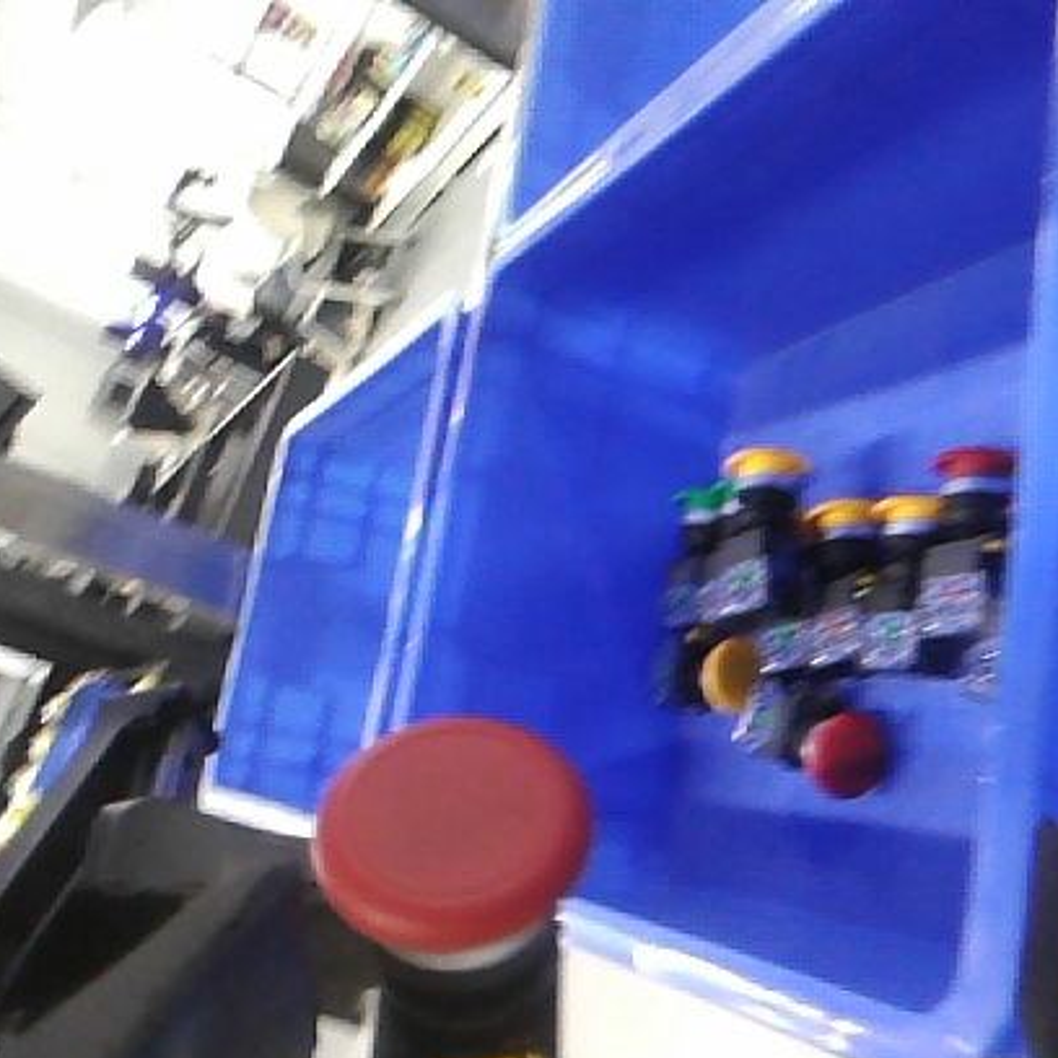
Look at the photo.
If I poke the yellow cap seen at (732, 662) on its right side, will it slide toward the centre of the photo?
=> yes
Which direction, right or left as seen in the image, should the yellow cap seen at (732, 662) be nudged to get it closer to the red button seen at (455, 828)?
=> left
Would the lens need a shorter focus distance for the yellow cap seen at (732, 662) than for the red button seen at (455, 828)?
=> no
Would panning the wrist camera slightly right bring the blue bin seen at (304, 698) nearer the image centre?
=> no
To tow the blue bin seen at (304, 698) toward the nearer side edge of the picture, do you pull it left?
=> yes
